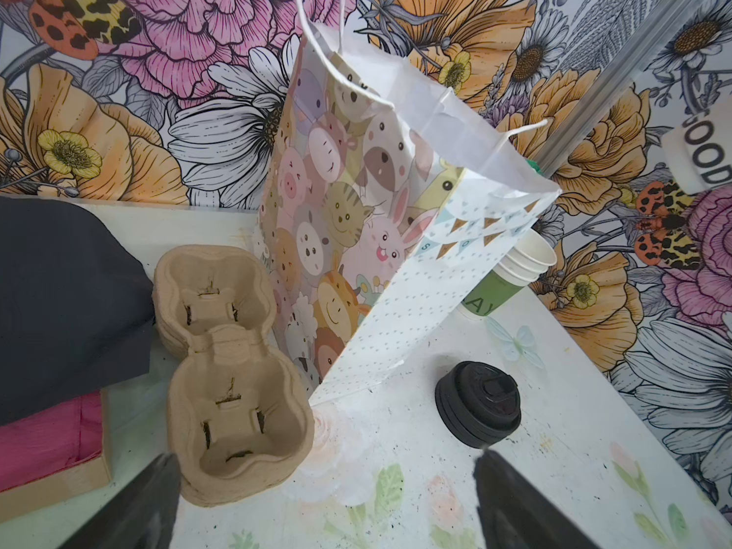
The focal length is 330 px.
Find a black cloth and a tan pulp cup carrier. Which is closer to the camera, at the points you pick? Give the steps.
Black cloth: pixel (12, 310), depth ≈ 26.0 cm
Tan pulp cup carrier: pixel (241, 425), depth ≈ 28.6 cm
Compare the depths: 26.0 < 28.6
Closer: black cloth
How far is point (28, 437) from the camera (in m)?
0.226
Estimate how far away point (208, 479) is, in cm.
21.7
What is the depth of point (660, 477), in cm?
47.9
